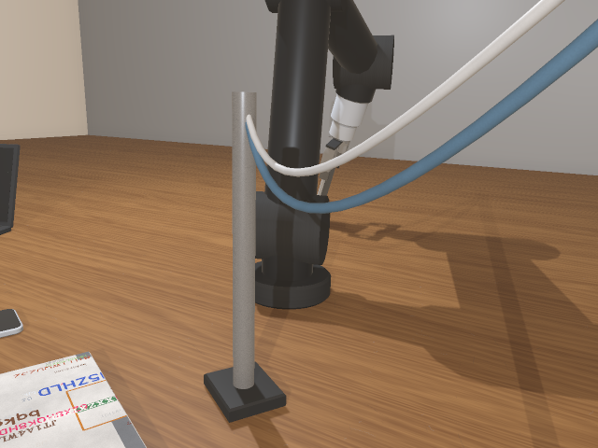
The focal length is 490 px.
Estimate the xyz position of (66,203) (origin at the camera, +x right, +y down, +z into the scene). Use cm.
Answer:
(-65.3, -5.6, 135.0)

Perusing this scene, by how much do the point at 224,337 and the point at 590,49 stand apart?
53.2 cm

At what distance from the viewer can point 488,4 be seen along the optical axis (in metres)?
2.277

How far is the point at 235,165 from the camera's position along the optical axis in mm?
434

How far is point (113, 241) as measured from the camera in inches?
40.00

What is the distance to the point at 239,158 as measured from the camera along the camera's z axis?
0.431 m

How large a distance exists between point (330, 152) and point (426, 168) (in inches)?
32.18

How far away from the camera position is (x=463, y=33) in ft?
7.705

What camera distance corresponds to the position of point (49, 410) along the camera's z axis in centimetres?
44.1

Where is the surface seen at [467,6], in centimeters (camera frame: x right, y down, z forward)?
(78.6, -102.0, 231.8)

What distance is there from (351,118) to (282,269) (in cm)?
44.4

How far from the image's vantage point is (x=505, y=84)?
2.312m

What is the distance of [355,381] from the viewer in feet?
1.761

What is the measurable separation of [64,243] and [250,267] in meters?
0.691

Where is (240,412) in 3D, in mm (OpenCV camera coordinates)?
(-56, 178, 460)

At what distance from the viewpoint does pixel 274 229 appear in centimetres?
70.1
